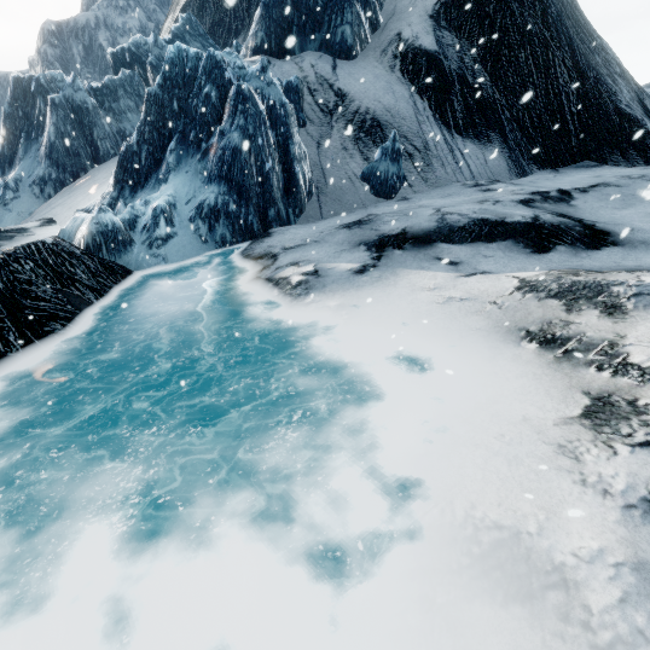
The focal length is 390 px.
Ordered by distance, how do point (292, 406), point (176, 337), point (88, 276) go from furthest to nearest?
point (88, 276) > point (176, 337) > point (292, 406)

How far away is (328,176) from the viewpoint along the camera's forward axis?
14529 mm

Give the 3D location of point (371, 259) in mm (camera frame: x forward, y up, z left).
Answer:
(8072, 1331, -946)

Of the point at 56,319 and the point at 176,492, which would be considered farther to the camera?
the point at 56,319

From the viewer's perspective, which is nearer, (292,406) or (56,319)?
(292,406)

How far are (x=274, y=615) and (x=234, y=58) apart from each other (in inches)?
697

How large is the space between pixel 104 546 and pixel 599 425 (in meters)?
4.21

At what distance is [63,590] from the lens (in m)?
2.70

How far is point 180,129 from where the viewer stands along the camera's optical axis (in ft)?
44.9

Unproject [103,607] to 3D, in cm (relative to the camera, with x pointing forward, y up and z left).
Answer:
(257, -198, 155)

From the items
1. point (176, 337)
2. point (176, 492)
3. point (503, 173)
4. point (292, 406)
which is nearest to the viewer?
point (176, 492)

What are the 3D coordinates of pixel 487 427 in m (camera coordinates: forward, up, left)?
(3.56, -0.95, -1.49)

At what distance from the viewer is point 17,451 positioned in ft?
13.7

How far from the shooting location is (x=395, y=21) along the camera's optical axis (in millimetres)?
18564

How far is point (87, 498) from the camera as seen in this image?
11.5ft

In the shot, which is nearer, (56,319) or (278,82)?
(56,319)

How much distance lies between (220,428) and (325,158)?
13.1 metres

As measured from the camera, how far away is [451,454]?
333 cm

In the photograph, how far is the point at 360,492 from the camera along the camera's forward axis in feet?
10.4

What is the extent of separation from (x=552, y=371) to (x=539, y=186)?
34.4ft

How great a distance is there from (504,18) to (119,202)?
56.7ft

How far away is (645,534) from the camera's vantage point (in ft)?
7.91

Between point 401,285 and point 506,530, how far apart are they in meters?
4.81
